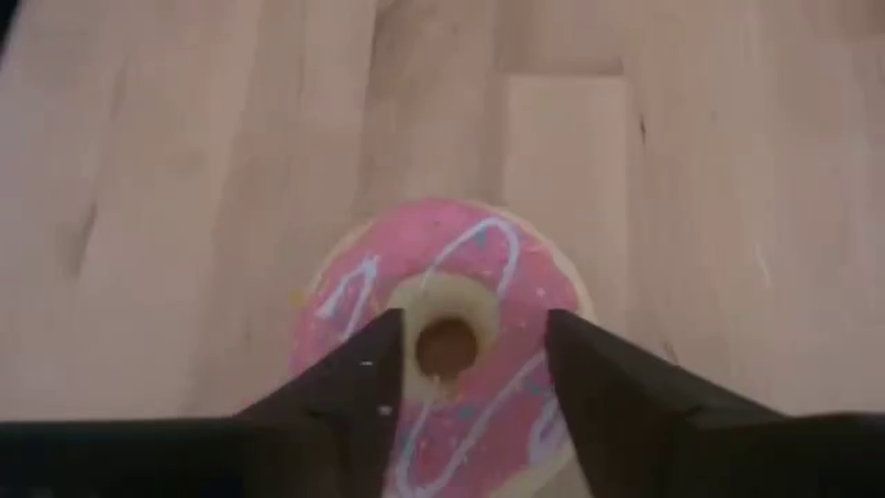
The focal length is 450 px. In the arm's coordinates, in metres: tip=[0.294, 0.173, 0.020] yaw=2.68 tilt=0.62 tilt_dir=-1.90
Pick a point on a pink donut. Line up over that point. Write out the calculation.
Pink donut: at (441, 338)
Where the gripper would land: (483, 331)
Gap right in the picture ≈ -0.011 m
Gap up in the picture ≈ -0.001 m
Picture right, in the arm's axes = (cos(yaw), sin(yaw)) = (cos(2.68), sin(2.68)) = (-0.895, 0.445)
Picture up, in the arm's axes = (-sin(yaw), cos(yaw)) = (-0.445, -0.895)
Move = gap right × picture right + gap up × picture up = -0.011 × (-0.895, 0.445) + (-0.001) × (-0.445, -0.895) = (0.010, -0.004) m
Target = tip + move = (0.294, 0.173) + (0.010, -0.004) = (0.304, 0.169) m
Length of the move = √(0.010² + (-0.004)²) = 0.011 m
Already lined up (within 0.02 m)? 0.011 < 0.02, so yes
